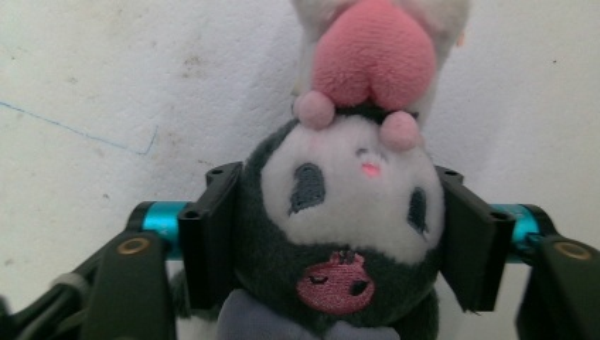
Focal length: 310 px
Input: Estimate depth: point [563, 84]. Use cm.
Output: Around 11.7 centimeters
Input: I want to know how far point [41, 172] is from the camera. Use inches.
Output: Around 4.9 inches
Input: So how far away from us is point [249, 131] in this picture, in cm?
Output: Around 12.2 centimeters
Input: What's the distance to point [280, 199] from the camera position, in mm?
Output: Around 74 millimeters
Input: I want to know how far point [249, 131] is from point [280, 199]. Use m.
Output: Around 0.055 meters
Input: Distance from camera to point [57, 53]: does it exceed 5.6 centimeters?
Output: Yes
